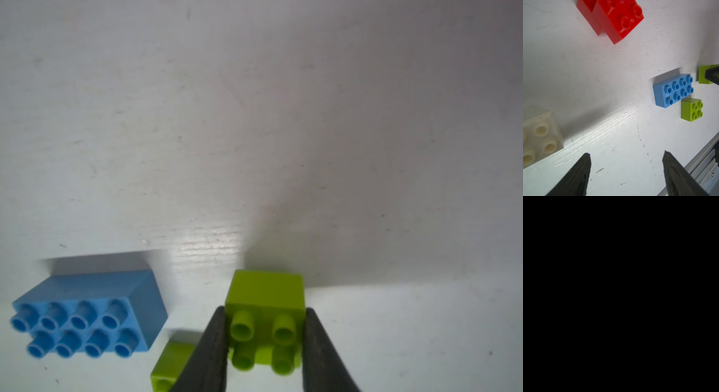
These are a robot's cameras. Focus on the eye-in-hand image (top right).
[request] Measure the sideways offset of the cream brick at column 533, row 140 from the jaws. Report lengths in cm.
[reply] From here, 7.6 cm to the left.
